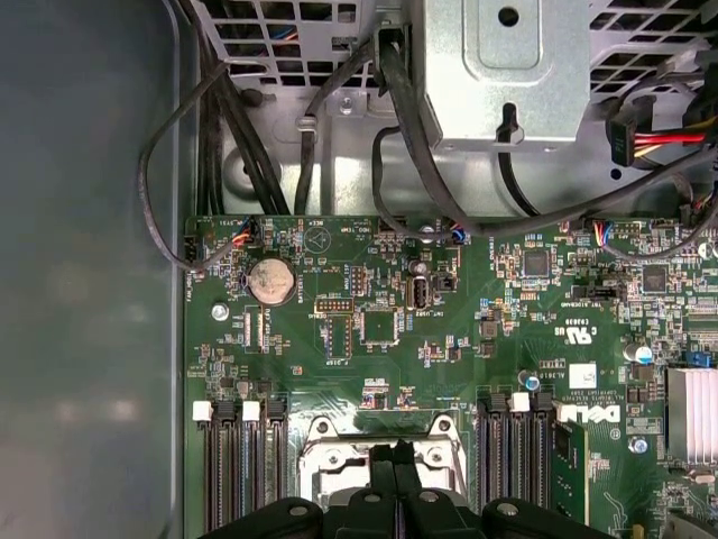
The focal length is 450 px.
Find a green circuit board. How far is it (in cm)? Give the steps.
Position in the image: (395, 331)
Edges: (186, 377), (664, 377)
Apparent span = 664 - 186 = 478 px
True span: about 22.4 cm
Depth = focal length * true span / apparent span = 450 * 22.4 / 478 = 21.1 cm
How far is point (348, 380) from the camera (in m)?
0.20
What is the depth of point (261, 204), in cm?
21.4
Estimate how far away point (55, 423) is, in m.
0.12
